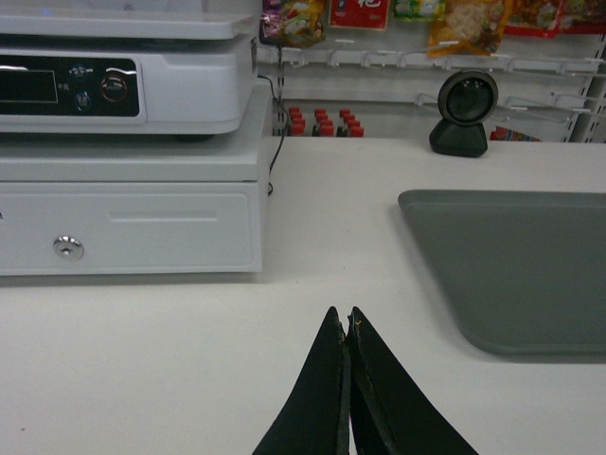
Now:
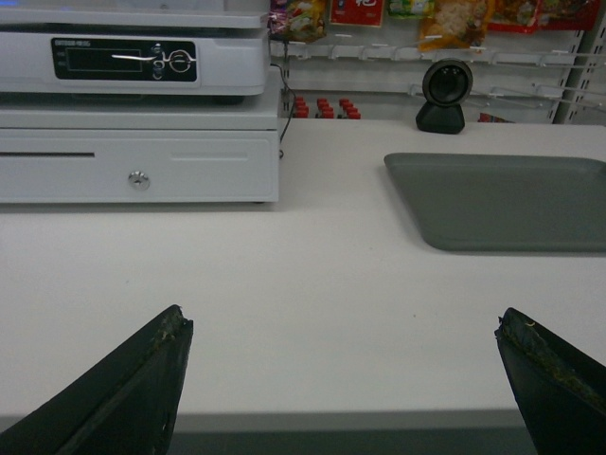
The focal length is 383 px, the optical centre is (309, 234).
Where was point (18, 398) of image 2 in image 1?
out of view
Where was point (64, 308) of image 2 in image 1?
out of view
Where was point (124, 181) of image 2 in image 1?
[48, 249]
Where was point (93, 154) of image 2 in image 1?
[1, 216]
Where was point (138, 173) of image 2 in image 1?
[67, 239]
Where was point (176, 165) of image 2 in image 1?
[118, 228]
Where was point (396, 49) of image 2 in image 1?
[402, 55]
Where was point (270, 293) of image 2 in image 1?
[240, 452]
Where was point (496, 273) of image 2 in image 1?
[575, 399]
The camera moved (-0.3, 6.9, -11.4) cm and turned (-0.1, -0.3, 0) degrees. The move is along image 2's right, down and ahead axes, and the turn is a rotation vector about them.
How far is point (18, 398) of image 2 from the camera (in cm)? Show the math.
Same point in image 1: out of view, so can't triangulate
Estimated depth: about 22.8 cm
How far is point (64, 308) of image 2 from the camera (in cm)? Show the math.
Same point in image 1: out of view, so can't triangulate
Estimated depth: about 29.5 cm
